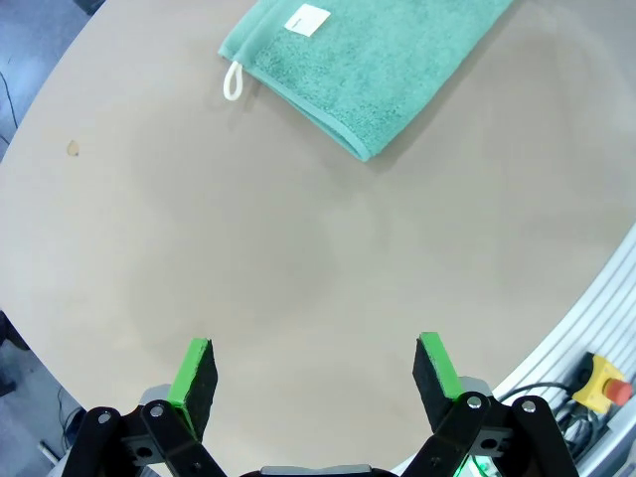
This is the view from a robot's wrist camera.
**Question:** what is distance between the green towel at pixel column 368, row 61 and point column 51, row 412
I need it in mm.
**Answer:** about 2099 mm

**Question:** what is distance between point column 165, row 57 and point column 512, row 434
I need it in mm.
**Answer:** about 373 mm

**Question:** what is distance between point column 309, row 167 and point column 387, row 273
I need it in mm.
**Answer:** about 115 mm

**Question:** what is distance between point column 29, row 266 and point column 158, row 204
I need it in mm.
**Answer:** about 206 mm

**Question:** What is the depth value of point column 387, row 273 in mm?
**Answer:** about 314 mm

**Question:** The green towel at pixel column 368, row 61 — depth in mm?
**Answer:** about 285 mm

